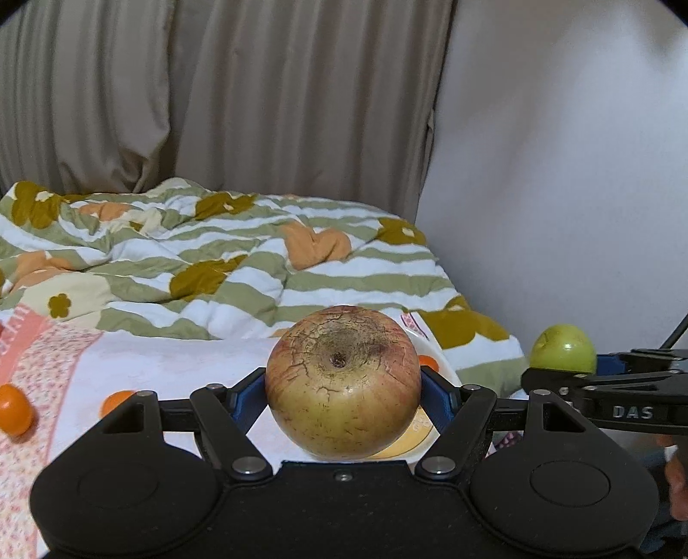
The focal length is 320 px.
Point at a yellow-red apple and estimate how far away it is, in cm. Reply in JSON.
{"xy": [343, 383], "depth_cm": 11.6}
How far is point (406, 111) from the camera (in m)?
1.219
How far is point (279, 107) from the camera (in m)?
1.135
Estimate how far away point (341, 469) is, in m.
0.062
